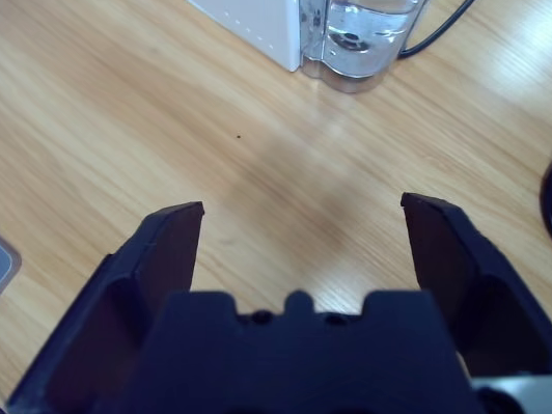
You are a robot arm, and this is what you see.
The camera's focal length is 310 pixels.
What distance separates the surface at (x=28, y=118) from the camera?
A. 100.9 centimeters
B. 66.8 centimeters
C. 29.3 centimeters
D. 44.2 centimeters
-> C
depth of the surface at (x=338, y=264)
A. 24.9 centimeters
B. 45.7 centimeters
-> A
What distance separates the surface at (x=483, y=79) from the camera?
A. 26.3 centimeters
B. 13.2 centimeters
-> A
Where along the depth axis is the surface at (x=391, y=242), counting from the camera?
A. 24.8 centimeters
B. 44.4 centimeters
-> A
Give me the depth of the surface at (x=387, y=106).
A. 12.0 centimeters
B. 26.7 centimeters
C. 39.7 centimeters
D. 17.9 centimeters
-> B
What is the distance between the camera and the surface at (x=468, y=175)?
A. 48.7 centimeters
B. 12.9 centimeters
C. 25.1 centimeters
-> C
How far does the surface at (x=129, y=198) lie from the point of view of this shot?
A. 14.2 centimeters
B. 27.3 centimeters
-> B
